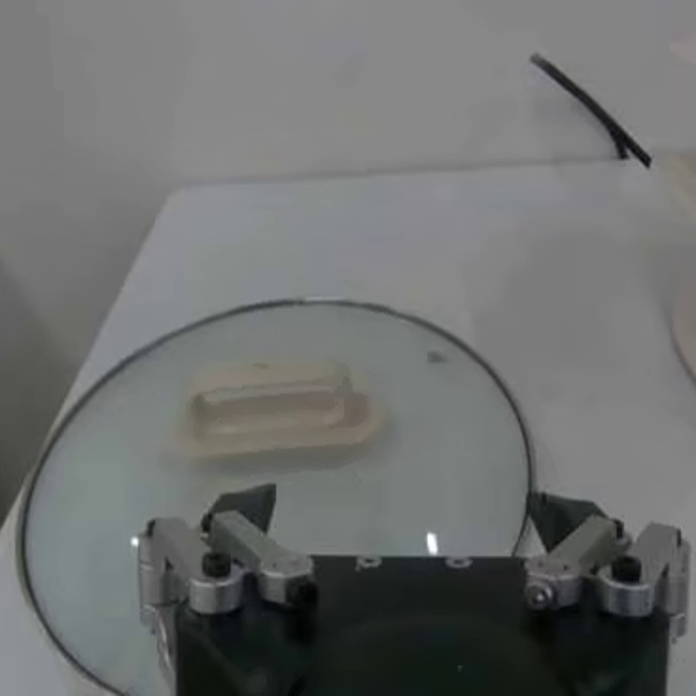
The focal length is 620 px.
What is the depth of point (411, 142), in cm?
58.3
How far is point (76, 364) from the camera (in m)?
0.727
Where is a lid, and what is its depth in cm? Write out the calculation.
Position in the image: (411, 487)
Edge pixels: (22, 573), (498, 378)
Apparent size = sqrt((498 - 22)^2 + (573 - 378)^2) = 514 px
Physical size: about 27.8 cm
Depth = focal length * physical size / apparent size = 620 * 27.8 / 514 = 33.5 cm
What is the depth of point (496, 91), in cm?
55.4
